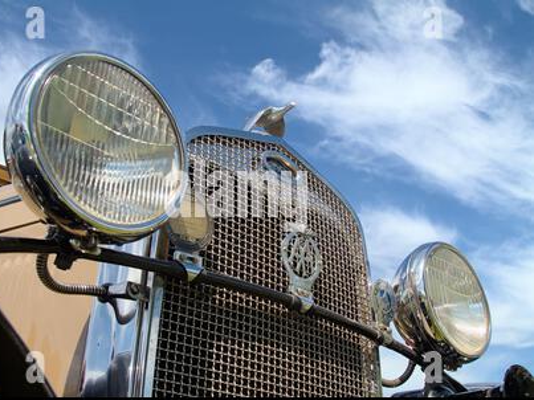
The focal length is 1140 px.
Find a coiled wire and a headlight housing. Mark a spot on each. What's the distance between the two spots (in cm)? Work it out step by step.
Coiled wire: at (64, 286), depth ≈ 146.3 cm
Headlight housing: at (94, 147), depth ≈ 138.5 cm
Gap in the image plane ≈ 18.2 cm
Depth gap = 146.3 - 138.5 = 7.8 cm
Total distance = √(gap in the image plane² + depth gap²) = √(18.2² + 7.8²) = 19.8 cm
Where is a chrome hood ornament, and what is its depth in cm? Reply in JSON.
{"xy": [270, 119], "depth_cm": 194.7}
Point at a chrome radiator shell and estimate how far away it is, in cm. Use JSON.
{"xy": [236, 321], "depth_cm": 160.0}
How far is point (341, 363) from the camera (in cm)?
178.0
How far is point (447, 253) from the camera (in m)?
1.970
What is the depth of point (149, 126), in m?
1.457
